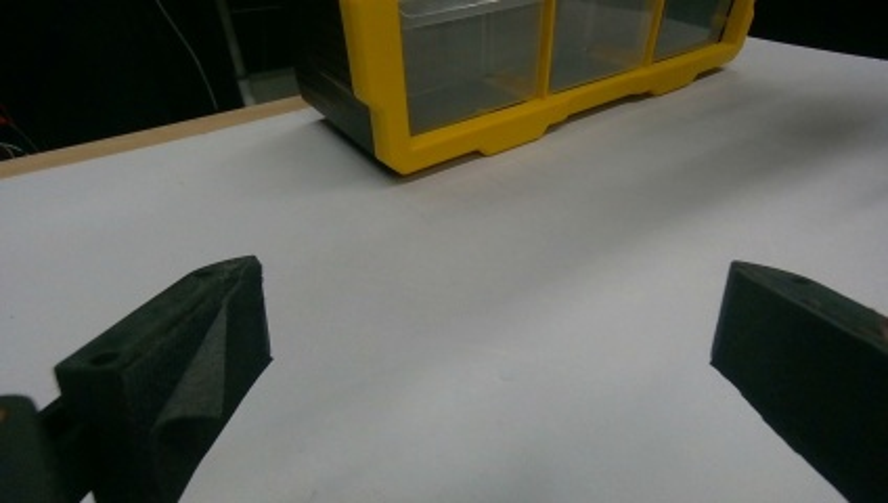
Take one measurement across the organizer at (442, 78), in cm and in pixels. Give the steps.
Physical size ≈ 32.8 cm
Edges: (300, 86), (679, 86)
Size in the image = 679 - 300 = 379 px
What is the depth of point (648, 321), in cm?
19.5
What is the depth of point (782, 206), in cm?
26.2
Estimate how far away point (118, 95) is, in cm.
104.2
